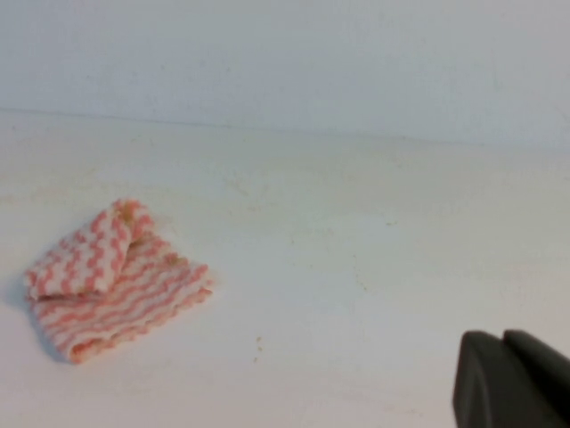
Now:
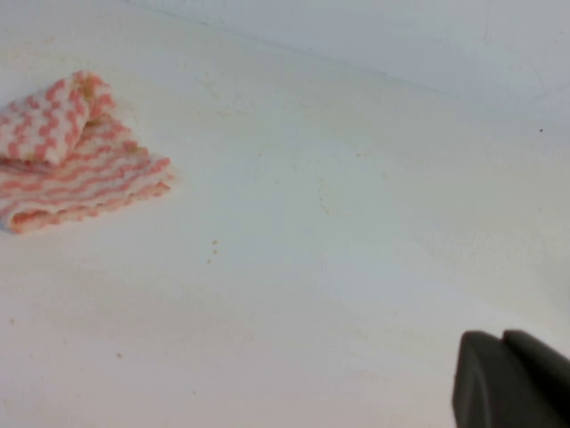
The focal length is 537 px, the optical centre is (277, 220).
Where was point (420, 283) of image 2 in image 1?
hidden
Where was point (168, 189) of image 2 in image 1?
[210, 293]
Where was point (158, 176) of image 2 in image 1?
[199, 283]
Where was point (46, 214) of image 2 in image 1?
[101, 341]
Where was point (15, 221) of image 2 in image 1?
[74, 352]
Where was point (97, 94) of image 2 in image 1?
[136, 217]
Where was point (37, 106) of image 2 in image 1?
[84, 240]
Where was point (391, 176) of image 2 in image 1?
[425, 239]
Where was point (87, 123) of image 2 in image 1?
[131, 245]
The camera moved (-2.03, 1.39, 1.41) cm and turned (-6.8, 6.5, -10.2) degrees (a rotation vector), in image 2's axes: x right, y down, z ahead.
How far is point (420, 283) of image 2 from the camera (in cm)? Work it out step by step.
Same point in image 1: hidden, so can't triangulate
Depth by eye ≈ 32.5 cm
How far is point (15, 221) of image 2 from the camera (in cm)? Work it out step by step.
Same point in image 1: (74, 352)
Lens distortion: small
With the camera's turn undone = (74, 352) rotated by (6.8, -6.5, 10.2) degrees = (-10, 247)
Disparity in y = 247 − 221 = 26 px
Pixels from centre = 247 − 220 = 27 px
Depth = (focal length × move down − pixels from centre × move ahead) ÷ disparity = (537 × 1.39 − 27 × 1.41) ÷ 26 = (746.43 − 38.07) ÷ 26 = 708.36 ÷ 26 = 27.2 cm
